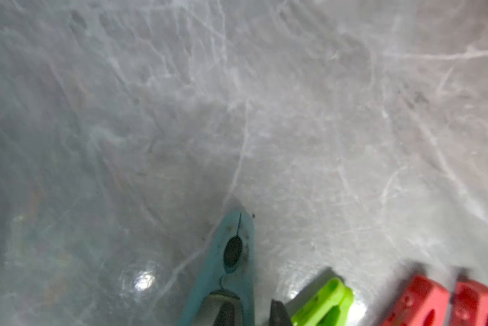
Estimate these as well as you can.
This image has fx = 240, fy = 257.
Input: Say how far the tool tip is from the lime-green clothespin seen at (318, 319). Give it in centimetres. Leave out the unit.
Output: 2.8
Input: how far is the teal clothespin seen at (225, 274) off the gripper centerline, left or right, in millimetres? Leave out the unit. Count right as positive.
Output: -13
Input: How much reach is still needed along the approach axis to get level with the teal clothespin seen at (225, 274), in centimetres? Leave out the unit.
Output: 1.1
